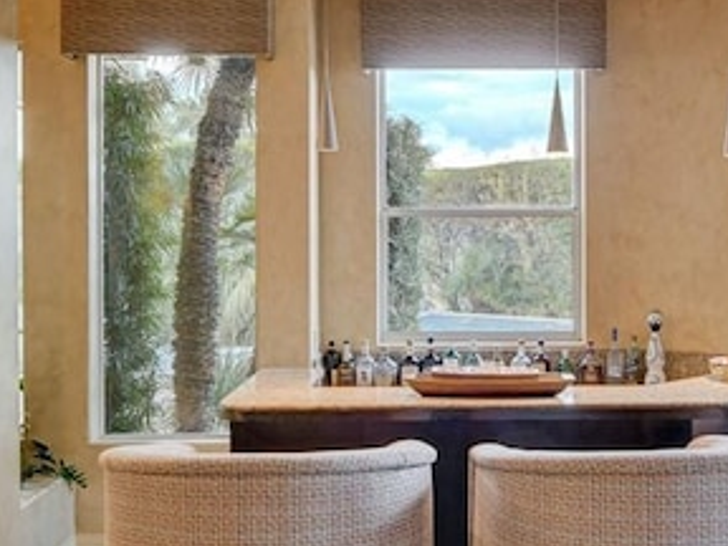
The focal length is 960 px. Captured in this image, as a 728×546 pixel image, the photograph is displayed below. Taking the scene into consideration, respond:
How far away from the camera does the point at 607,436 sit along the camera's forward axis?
116 inches

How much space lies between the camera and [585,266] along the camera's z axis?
17.4 feet

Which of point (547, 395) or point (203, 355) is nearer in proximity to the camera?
point (547, 395)

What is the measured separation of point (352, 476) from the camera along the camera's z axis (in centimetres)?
227

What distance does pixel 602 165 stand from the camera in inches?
207

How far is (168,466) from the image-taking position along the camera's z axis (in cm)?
228

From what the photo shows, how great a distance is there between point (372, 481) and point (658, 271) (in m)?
3.31

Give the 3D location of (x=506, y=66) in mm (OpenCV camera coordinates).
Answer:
(776, -1112, 5121)

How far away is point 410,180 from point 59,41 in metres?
1.94

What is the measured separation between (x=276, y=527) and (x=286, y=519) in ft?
0.09

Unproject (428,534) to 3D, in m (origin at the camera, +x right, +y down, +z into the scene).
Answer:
(0.17, 0.66, 2.44)

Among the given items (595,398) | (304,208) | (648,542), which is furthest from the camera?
(304,208)

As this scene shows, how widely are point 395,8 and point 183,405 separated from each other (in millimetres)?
2368

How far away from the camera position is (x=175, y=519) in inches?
89.9

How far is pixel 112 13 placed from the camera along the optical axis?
192 inches

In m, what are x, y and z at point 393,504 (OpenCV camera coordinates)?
(0.07, 0.55, 2.33)

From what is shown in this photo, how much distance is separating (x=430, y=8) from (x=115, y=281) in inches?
86.0

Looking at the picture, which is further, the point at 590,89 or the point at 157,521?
the point at 590,89

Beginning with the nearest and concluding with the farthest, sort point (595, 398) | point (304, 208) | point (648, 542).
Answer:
point (648, 542), point (595, 398), point (304, 208)

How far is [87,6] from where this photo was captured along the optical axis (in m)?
4.88

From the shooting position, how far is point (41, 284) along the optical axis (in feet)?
16.6

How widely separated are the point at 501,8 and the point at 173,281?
2.25 metres

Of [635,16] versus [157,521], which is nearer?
[157,521]
